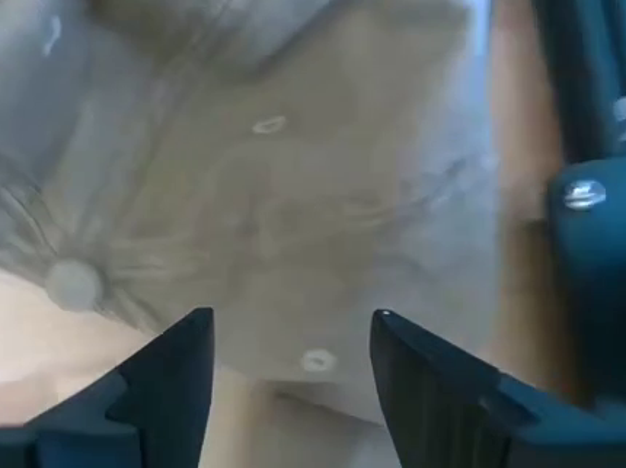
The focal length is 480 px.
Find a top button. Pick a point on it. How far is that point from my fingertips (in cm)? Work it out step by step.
Where the fingertips would meet: at (301, 326), depth ≈ 10.9 cm
Top button: at (74, 282), depth ≈ 13.6 cm
Ahead = object depth - fingertip depth = 13.6 - 10.9 = 2.7 cm
Right of the fingertips ≈ -6.2 cm
Down from the fingertips ≈ -0.8 cm
Total distance = sqrt(ahead^2 + right^2 + down^2) = sqrt(2.7^2 + (-6.2)^2 + (-0.8)^2) = 6.8 cm
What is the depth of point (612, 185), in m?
0.143
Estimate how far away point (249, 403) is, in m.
0.164
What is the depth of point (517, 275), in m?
0.172
